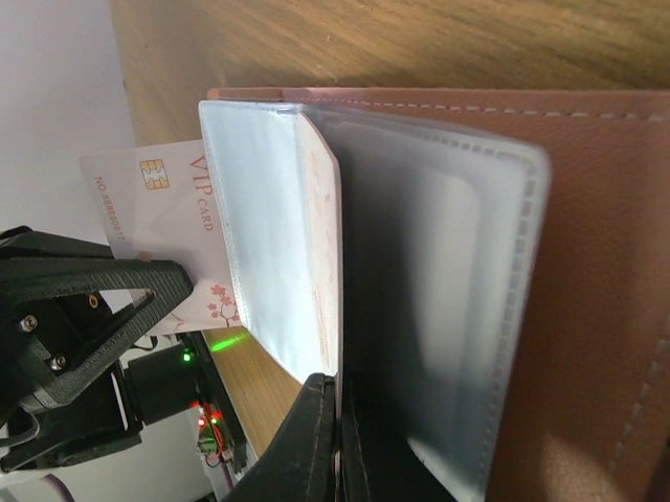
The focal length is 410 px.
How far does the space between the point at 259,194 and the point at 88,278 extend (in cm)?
8.7

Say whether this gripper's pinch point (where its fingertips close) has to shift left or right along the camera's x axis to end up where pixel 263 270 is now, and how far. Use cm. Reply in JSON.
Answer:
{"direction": "left", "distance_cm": 2.6}

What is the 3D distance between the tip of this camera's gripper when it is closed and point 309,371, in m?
0.038

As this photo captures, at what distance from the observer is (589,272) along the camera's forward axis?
0.051 metres

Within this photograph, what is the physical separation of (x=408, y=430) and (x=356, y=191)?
5.2cm

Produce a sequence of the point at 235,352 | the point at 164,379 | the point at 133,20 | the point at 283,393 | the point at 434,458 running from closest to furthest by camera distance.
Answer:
the point at 434,458, the point at 283,393, the point at 235,352, the point at 133,20, the point at 164,379

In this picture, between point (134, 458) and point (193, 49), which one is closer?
point (193, 49)

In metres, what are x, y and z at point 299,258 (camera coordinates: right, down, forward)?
(-0.010, 0.002, 0.115)

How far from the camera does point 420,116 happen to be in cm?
6.9

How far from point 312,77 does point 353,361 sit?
72mm

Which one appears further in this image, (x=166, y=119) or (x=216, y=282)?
(x=166, y=119)

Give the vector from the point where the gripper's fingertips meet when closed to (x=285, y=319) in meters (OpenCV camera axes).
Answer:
(-0.018, -0.011, 0.041)

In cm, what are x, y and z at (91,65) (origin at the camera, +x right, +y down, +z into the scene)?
(-27.2, -20.8, 45.0)

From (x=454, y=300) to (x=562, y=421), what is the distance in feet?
0.078

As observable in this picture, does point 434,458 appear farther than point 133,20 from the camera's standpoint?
No

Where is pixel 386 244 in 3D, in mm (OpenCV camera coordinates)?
(10, -2, 79)

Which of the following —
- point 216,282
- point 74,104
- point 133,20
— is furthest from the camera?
point 74,104

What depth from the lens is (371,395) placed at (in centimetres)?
7.8

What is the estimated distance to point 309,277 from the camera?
0.369 ft

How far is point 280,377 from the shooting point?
196mm

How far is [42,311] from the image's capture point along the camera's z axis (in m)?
0.166

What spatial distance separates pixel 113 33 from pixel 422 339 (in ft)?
1.695

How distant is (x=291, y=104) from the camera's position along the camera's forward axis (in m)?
0.100

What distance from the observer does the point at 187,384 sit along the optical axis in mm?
369

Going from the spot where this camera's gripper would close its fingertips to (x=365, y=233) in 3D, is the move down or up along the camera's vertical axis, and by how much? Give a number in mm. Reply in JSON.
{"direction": "up", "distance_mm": 37}

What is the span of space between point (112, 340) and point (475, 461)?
0.515 ft

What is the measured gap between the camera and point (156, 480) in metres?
1.118
